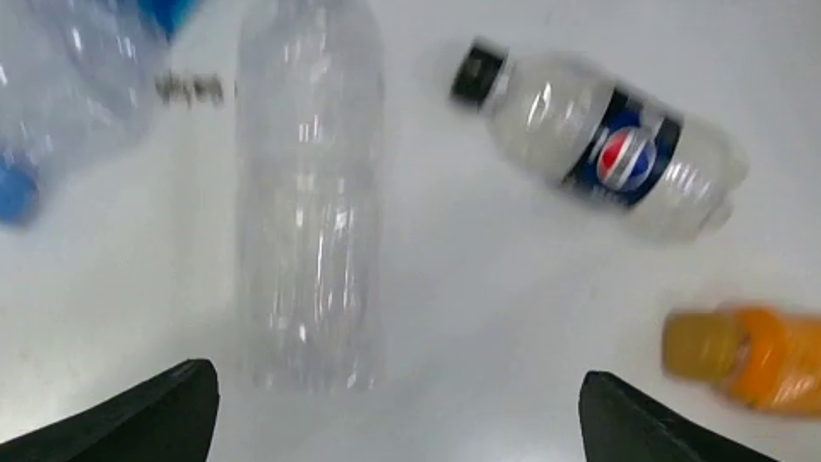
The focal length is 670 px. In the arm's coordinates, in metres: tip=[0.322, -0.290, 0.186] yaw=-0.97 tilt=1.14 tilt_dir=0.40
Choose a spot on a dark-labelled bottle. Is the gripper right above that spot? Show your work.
Dark-labelled bottle: pixel (611, 149)
Where the gripper would land: (268, 415)
Offset right in the picture ≈ 0.149 m
Offset up in the picture ≈ 0.128 m
Picture right, in the arm's axes = (cos(yaw), sin(yaw)) = (cos(-0.97), sin(-0.97)) = (0.565, -0.825)
Picture up, in the arm's axes = (-sin(yaw), cos(yaw)) = (0.825, 0.565)
Move = offset right × picture right + offset up × picture up = 0.149 × (0.565, -0.825) + 0.128 × (0.825, 0.565) = (0.190, -0.051) m
Target = tip + move = (0.322, -0.290) + (0.190, -0.051) = (0.512, -0.341) m
Distance to move = √(0.190² + (-0.051)²) = 0.197 m
Lined up (within 0.02 m)? 0.197 ≥ 0.02, so no
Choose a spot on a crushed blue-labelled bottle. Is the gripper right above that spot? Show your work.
Crushed blue-labelled bottle: pixel (72, 17)
Where the gripper would land: (268, 415)
Offset right in the picture ≈ -0.090 m
Offset up in the picture ≈ 0.144 m
Picture right, in the arm's axes = (cos(yaw), sin(yaw)) = (cos(-0.97), sin(-0.97)) = (0.565, -0.825)
Picture up, in the arm's axes = (-sin(yaw), cos(yaw)) = (0.825, 0.565)
Move = offset right × picture right + offset up × picture up = -0.090 × (0.565, -0.825) + 0.144 × (0.825, 0.565) = (0.068, 0.156) m
Target = tip + move = (0.322, -0.290) + (0.068, 0.156) = (0.390, -0.134) m
Distance to move = √(0.068² + 0.156²) = 0.170 m
Lined up (within 0.02 m)? 0.170 ≥ 0.02, so no
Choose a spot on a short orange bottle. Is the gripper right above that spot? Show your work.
Short orange bottle: pixel (791, 363)
Where the gripper would land: (268, 415)
Offset right in the picture ≈ 0.262 m
Offset up in the picture ≈ 0.030 m
Picture right, in the arm's axes = (cos(yaw), sin(yaw)) = (cos(-0.97), sin(-0.97)) = (0.565, -0.825)
Picture up, in the arm's axes = (-sin(yaw), cos(yaw)) = (0.825, 0.565)
Move = offset right × picture right + offset up × picture up = 0.262 × (0.565, -0.825) + 0.030 × (0.825, 0.565) = (0.173, -0.199) m
Target = tip + move = (0.322, -0.290) + (0.173, -0.199) = (0.495, -0.489) m
Distance to move = √(0.173² + (-0.199)²) = 0.264 m
Lined up (within 0.02 m)? 0.264 ≥ 0.02, so no
